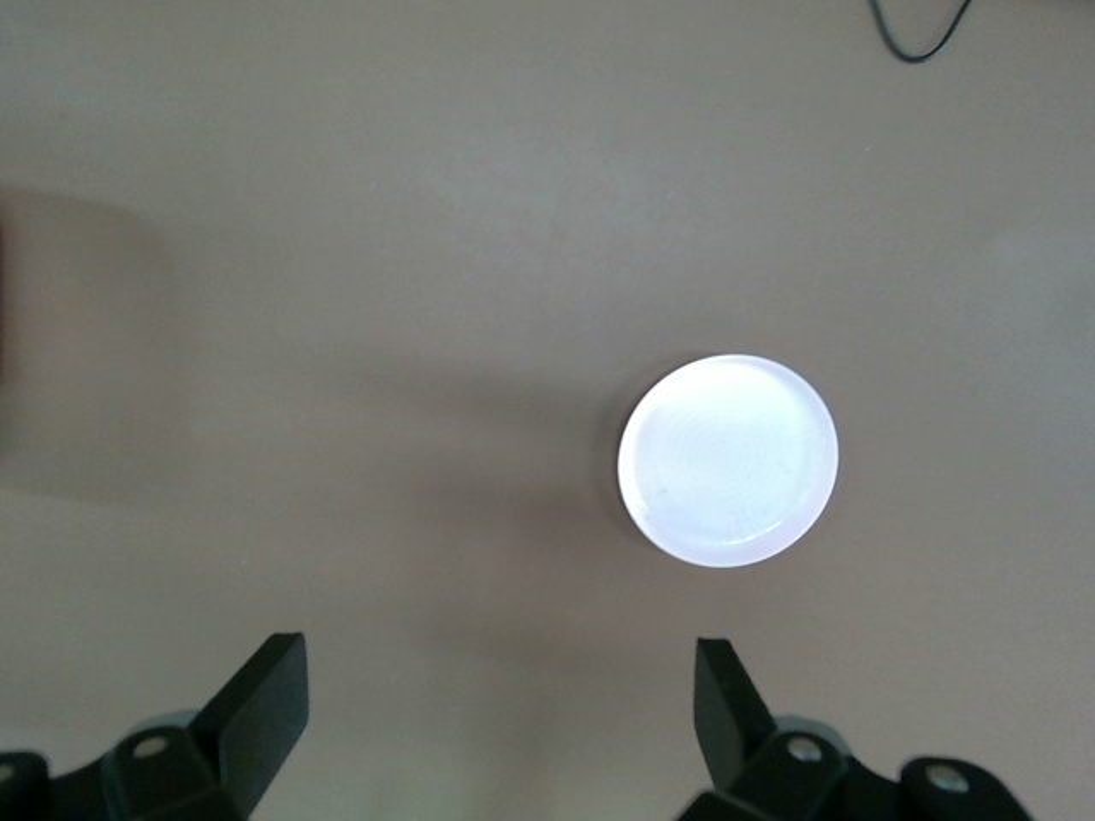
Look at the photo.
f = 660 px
I'd like to know the width of the white plate.
Answer:
I'd say 18.9 centimeters.
